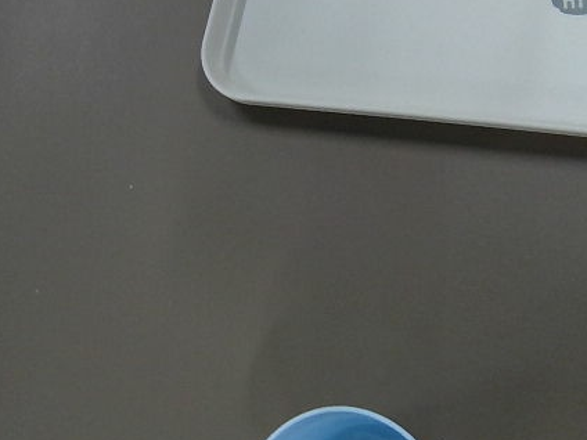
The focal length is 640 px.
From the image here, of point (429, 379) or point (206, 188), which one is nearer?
point (429, 379)

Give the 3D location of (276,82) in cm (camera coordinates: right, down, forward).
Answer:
(-1.0, -7.9, 36.6)

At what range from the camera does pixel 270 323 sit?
334 millimetres

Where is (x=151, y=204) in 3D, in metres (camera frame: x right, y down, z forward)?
(-0.081, -0.009, 0.369)

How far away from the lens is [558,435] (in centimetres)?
28.5

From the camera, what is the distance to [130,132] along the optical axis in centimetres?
38.5

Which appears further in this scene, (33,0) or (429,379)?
(33,0)

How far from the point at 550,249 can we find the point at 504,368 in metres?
0.061

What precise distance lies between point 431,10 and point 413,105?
58 millimetres

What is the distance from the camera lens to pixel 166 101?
38.3cm

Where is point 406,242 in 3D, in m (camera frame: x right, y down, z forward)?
(0.058, 0.012, 0.325)

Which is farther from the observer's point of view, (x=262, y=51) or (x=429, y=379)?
(x=262, y=51)

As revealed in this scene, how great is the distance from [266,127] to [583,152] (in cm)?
16.8

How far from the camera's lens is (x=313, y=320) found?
0.328m

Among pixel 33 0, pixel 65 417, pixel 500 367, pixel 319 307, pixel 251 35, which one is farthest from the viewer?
pixel 33 0

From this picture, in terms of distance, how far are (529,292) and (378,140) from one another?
110 millimetres

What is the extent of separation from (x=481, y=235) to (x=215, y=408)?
0.161 m

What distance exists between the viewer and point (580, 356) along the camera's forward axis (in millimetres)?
290

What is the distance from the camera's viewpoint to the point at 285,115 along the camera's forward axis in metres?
0.360

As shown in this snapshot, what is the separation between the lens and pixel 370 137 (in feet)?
1.128

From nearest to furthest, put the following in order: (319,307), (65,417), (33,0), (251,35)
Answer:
(319,307)
(65,417)
(251,35)
(33,0)

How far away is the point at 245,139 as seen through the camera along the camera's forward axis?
36.4 cm
